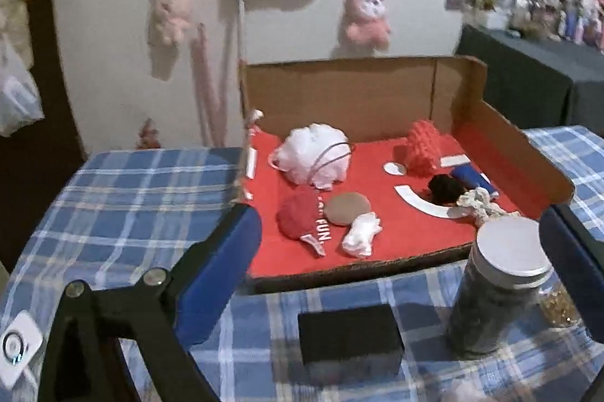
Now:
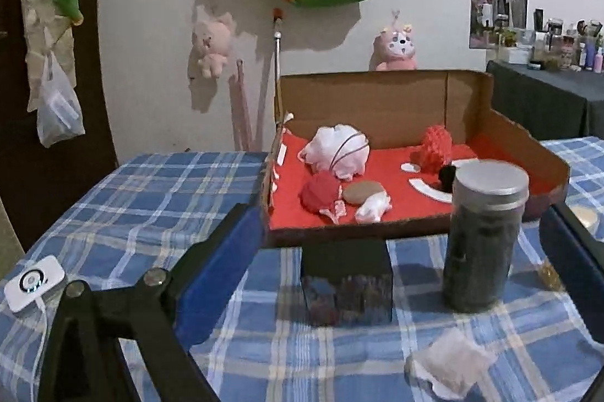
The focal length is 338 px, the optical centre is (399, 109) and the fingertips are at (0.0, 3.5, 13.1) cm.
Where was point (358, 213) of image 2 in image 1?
[346, 242]
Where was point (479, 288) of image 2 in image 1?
[487, 341]
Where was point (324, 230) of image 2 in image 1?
[312, 275]
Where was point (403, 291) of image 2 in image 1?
[405, 337]
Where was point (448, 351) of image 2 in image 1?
out of view
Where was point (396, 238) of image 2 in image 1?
[391, 275]
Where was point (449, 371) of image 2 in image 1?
out of view
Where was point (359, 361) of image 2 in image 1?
out of view
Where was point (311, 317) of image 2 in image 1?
[314, 379]
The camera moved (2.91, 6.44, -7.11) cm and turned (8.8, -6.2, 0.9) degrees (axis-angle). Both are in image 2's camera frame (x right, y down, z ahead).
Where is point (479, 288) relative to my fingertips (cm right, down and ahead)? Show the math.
Same point in image 1: (487, 341)
Lens distortion: too large to triangulate
Depth by eye ≈ 24.3 cm
Right of the camera ≈ 6.5 cm
Down from the camera ≈ 14.7 cm
Offset = (right, down, depth) - fingertips = (6.5, 14.7, 24.3) - (0.0, 3.5, 13.1) = (6.5, 11.2, 11.2) cm
Would closing now pinch that exact spot? no
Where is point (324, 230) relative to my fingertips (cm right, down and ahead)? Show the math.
Same point in image 1: (312, 275)
Lens distortion: too large to triangulate
Depth by eye ≈ 31.2 cm
Right of the camera ≈ -7.4 cm
Down from the camera ≈ 11.9 cm
Offset = (right, down, depth) - fingertips = (-7.4, 11.9, 31.2) - (0.0, 3.5, 13.1) = (-7.4, 8.4, 18.1) cm
Would closing now pinch that exact spot? no
